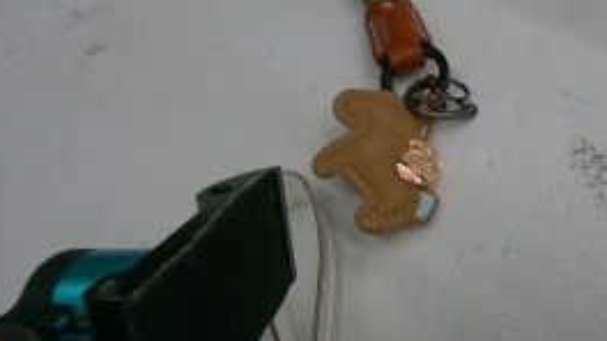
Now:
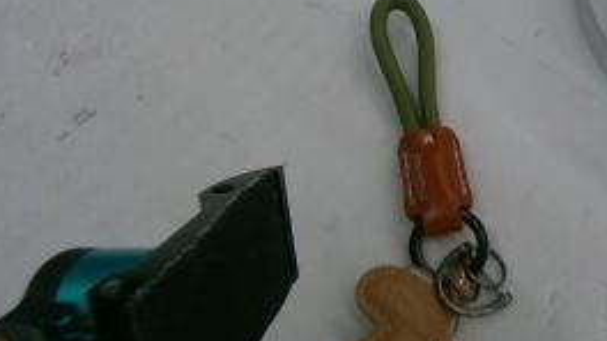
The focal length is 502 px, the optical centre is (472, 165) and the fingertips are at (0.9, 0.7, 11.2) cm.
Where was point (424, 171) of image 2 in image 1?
[387, 25]
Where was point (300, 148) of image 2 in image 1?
[282, 41]
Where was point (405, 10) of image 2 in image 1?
out of view
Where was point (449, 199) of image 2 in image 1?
[411, 40]
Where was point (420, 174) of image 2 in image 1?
[384, 27]
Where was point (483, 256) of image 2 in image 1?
[447, 78]
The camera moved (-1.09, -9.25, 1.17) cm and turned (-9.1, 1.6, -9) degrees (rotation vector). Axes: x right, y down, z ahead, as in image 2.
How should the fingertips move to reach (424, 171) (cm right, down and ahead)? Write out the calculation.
In image 1: (387, 25)
Lens distortion: small
With the camera's turn undone = (387, 25) rotated by (9.1, -1.6, 9) degrees = (398, -80)
Parallax in y = -80 - 171 = -251 px
Pixels from centre = -80 - 165 = -245 px
Depth = (focal length · move down - pixels from centre · move ahead) / parallax = (502 · (-9.25) - (-245) · 1.17) / (-251) = (-4643.5 - (-286.65)) / (-251) = -4356.85 / (-251) = 17.4 cm
Right of the camera = (x - centre x) · depth / focal length = (424 - 472) · 17.4 / 502 = -1.7 cm
Down from the camera = (y - centre y) · depth / focal length = (171 - 165) · 17.4 / 502 = 0.2 cm
From the fingertips = (right, down, depth) - fingertips = (-1.7, 0.2, 17.4) - (0.9, 0.7, 11.2) = (-2.6, -0.5, 6.2) cm
Between the fingers? no
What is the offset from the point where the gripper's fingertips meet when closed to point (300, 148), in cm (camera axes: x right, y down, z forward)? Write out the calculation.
In image 1: (282, 41)
Lens distortion: small
With the camera's turn undone = (282, 41) rotated by (9.1, -1.6, 9) degrees = (284, -82)
Parallax in y = -82 - 148 = -230 px
Pixels from centre = -82 - 165 = -247 px
Depth = (focal length · move down - pixels from centre · move ahead) / parallax = (502 · (-9.25) - (-247) · 1.17) / (-230) = (-4643.5 - (-288.99)) / (-230) = -4354.51 / (-230) = 18.9 cm
Right of the camera = (x - centre x) · depth / focal length = (300 - 472) · 18.9 / 502 = -6.5 cm
Down from the camera = (y - centre y) · depth / focal length = (148 - 165) · 18.9 / 502 = -0.6 cm
From the fingertips = (right, down, depth) - fingertips = (-6.5, -0.6, 18.9) - (0.9, 0.7, 11.2) = (-7.4, -1.3, 7.7) cm
Between the fingers? no
